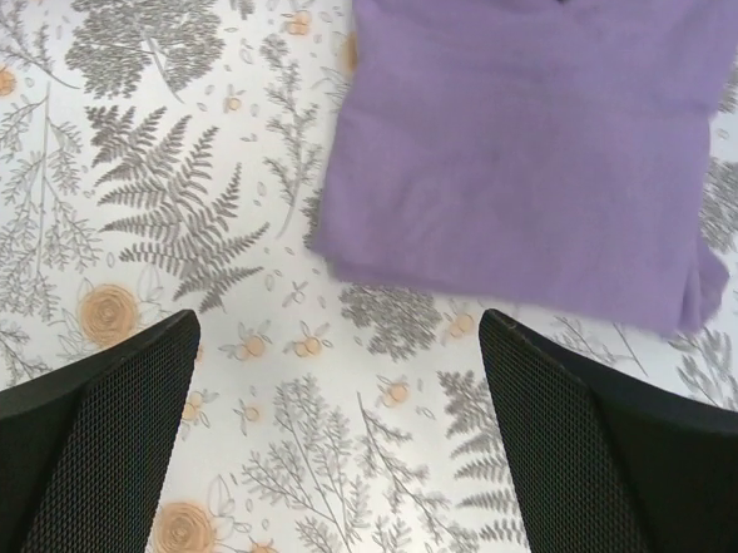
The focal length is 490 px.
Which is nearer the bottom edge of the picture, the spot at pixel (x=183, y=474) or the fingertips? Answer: the spot at pixel (x=183, y=474)
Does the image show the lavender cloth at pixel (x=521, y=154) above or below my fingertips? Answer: above
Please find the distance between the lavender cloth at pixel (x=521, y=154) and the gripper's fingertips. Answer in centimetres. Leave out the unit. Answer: 21.2
